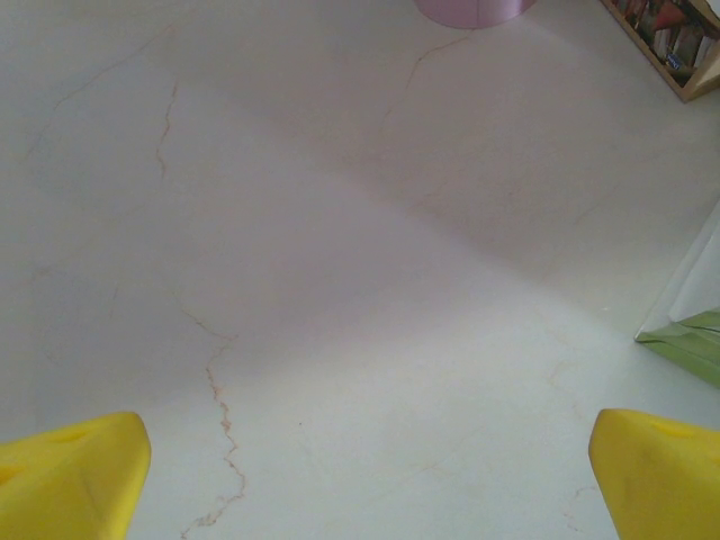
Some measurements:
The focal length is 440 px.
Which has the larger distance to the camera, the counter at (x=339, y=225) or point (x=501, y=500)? The counter at (x=339, y=225)
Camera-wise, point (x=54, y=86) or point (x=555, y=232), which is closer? Point (x=555, y=232)
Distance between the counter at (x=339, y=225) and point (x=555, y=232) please Around 140 mm
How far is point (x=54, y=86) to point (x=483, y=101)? Around 392 mm
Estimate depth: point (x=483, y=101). Around 309 mm
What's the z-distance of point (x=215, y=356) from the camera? Around 301 mm
